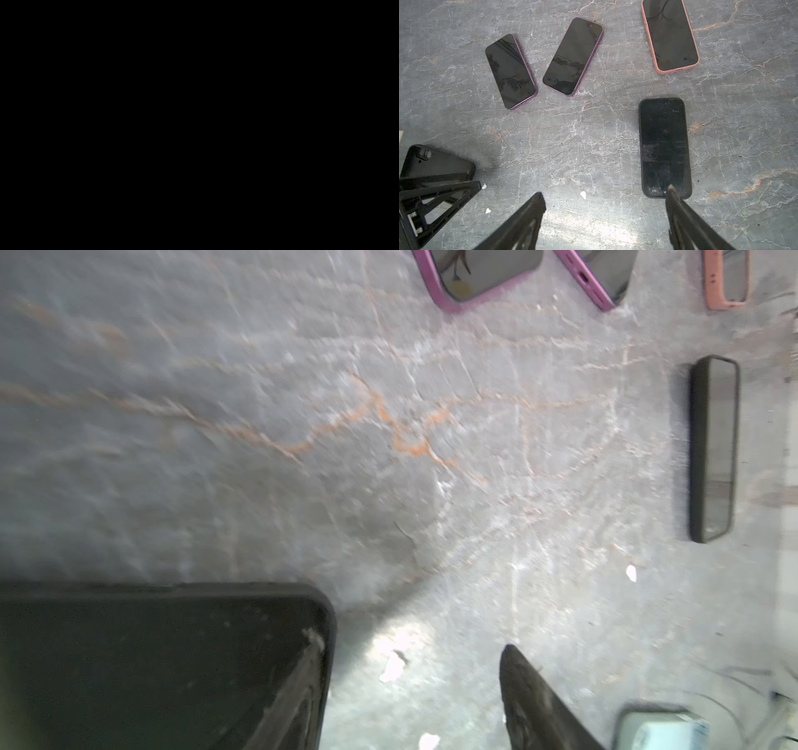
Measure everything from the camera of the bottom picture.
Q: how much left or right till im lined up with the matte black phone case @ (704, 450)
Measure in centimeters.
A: 25.3 right
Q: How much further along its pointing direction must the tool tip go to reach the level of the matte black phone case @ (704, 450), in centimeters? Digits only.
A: 16.3
